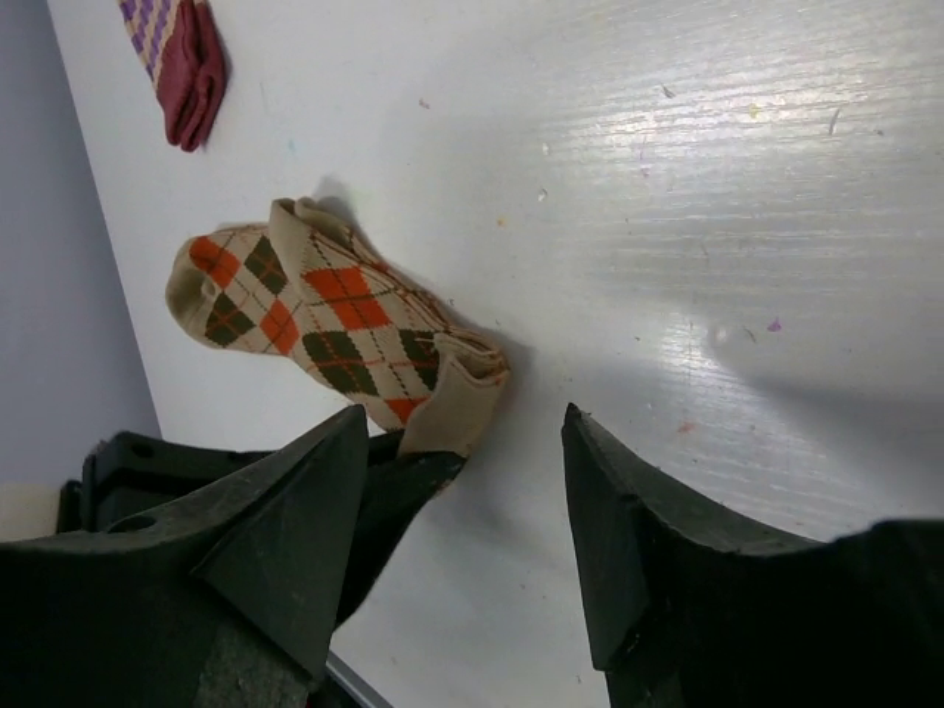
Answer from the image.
Counting only the direction the gripper points, the brown argyle sock at (292, 286) is ahead of the jaw tips by 12.4 cm.
Aligning the TCP with the brown argyle sock at (292, 286) requires a shift to the left.
